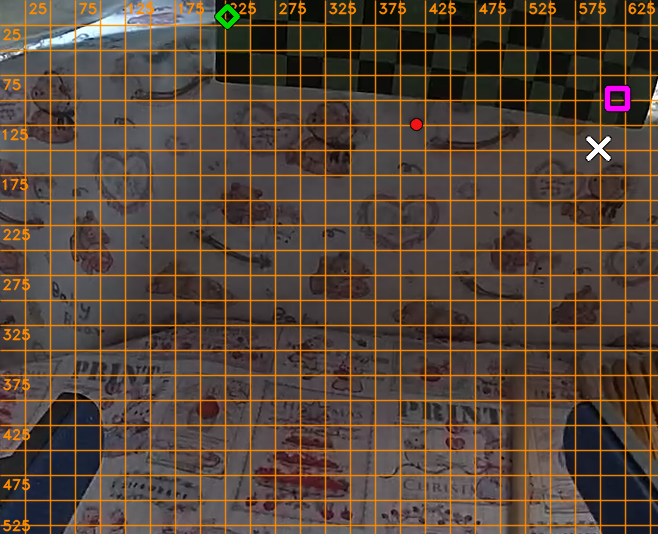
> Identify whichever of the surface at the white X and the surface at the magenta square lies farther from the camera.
The surface at the white X, I'd say.
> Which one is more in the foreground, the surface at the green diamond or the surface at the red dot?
The surface at the green diamond, it seems.
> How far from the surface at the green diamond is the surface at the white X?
16.9 centimeters
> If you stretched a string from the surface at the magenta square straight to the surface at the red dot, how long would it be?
Estimated: 8.5 centimeters.
